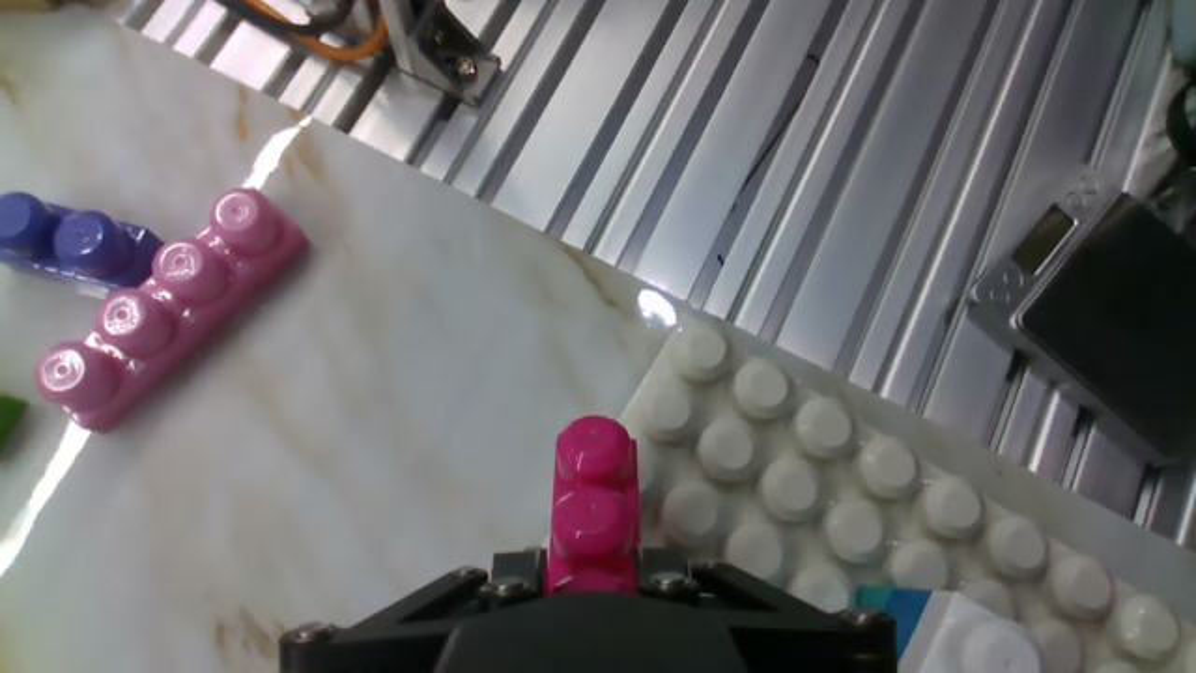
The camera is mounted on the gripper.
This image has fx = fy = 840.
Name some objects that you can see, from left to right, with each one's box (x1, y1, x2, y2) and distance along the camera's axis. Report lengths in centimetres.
blue toy brick: [0, 193, 163, 288], 36.2 cm
green toy brick: [0, 394, 28, 449], 37.3 cm
silver metal bracket: [381, 0, 501, 107], 41.7 cm
white studded baseplate: [622, 316, 1196, 673], 36.3 cm

